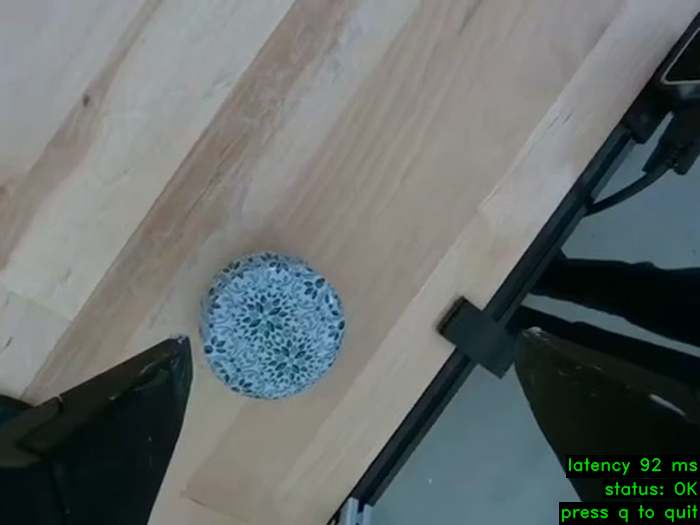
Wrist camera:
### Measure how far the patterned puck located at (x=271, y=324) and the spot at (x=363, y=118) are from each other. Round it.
11 centimetres

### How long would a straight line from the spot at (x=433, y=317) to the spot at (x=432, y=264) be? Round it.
3 centimetres

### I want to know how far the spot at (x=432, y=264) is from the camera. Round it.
27 centimetres

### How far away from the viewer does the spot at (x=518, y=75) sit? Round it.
26 centimetres

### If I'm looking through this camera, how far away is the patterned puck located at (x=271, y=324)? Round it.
19 centimetres

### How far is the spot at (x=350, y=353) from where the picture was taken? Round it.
26 centimetres

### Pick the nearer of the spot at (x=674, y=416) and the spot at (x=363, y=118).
the spot at (x=674, y=416)

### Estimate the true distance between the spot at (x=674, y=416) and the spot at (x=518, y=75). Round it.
23 centimetres

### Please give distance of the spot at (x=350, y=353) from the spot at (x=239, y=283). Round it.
10 centimetres

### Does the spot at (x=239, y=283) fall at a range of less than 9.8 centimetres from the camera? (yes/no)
no

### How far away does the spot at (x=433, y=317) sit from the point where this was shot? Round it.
28 centimetres

